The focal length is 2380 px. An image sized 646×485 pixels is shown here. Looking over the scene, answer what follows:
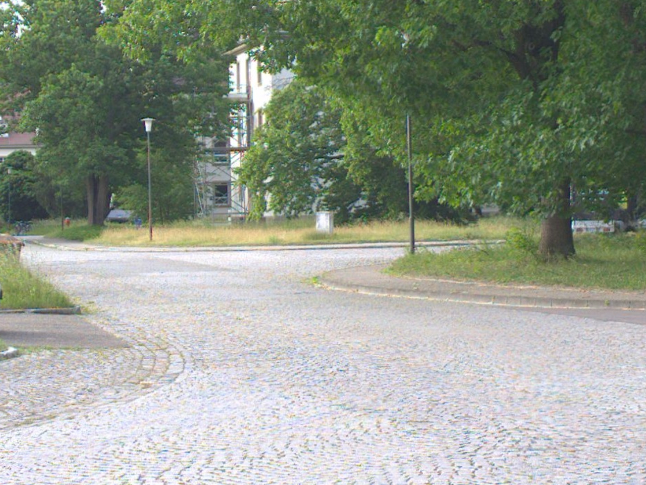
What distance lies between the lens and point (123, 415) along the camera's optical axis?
19.0m

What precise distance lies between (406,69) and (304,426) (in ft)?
88.4

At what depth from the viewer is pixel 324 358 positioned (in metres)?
24.8

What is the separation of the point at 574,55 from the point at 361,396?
28.6 meters

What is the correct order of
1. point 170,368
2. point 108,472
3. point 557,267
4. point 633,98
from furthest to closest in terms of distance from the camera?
point 557,267 > point 633,98 > point 170,368 > point 108,472

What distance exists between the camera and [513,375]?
70.3 ft

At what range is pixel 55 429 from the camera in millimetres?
17980

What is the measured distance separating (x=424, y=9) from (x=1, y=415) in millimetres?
27090

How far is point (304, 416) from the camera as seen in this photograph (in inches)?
691

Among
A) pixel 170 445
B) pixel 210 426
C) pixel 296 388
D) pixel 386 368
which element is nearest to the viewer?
pixel 170 445

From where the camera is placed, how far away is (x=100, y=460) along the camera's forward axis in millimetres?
14596

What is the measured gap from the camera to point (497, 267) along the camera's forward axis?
4833 centimetres

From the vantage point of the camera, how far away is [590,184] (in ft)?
156

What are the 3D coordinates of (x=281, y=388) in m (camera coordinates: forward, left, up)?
(20.80, 0.36, -1.26)

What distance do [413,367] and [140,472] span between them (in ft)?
31.5

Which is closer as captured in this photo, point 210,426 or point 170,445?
point 170,445

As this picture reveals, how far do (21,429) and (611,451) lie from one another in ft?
18.9

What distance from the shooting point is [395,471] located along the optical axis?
13475 mm

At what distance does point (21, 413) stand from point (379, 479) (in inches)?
275

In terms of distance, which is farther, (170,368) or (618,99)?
(618,99)

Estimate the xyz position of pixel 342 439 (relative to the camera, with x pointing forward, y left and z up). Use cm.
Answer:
(1540, -12, -126)

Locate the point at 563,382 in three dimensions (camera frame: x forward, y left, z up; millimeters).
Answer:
(20393, -2050, -1187)

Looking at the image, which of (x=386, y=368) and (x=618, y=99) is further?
(x=618, y=99)
